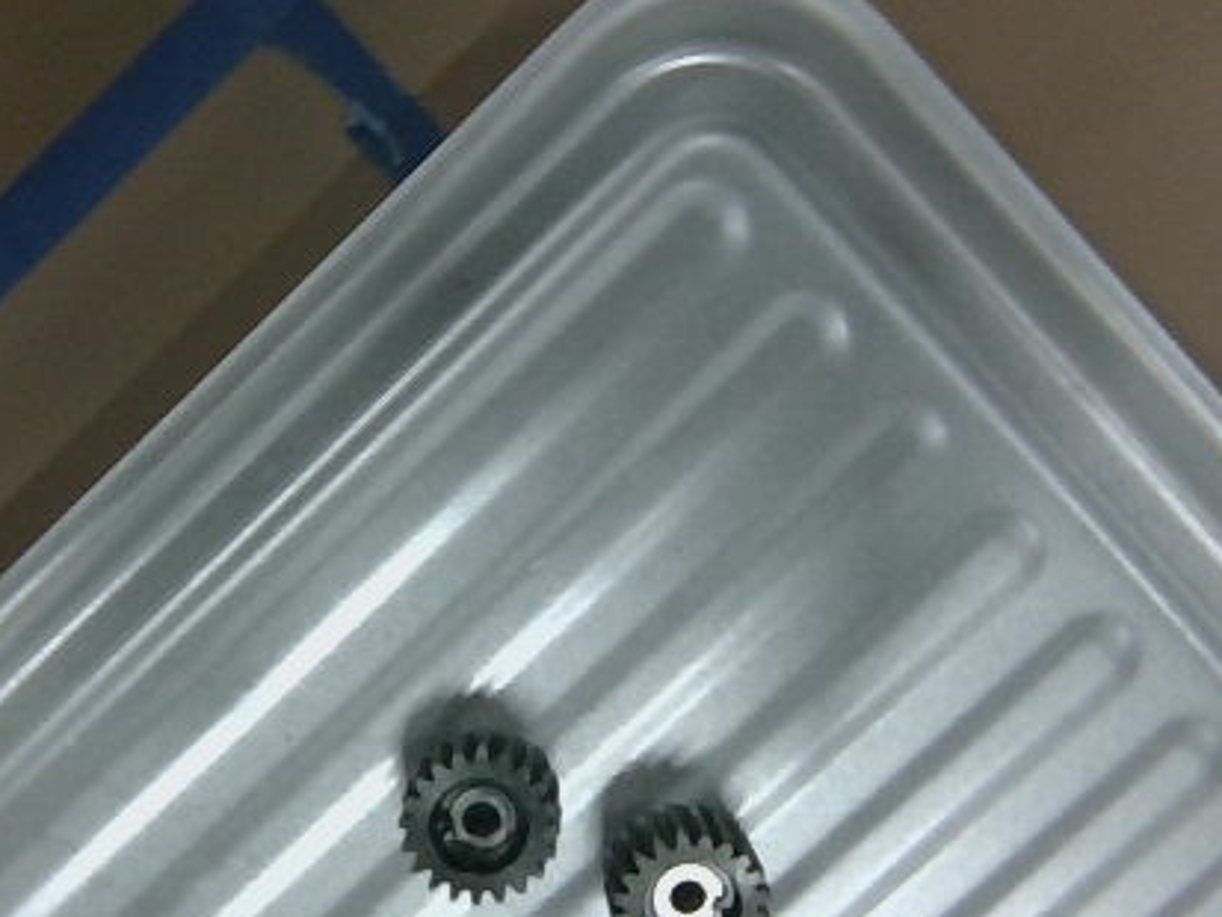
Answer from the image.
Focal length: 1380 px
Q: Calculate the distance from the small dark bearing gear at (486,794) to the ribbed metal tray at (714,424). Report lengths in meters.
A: 0.056 m
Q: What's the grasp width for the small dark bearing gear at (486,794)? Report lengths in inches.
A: 0.8 in
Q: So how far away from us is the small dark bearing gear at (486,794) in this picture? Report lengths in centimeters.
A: 17.2 cm
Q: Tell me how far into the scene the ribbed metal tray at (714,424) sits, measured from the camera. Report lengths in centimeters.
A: 17.8 cm
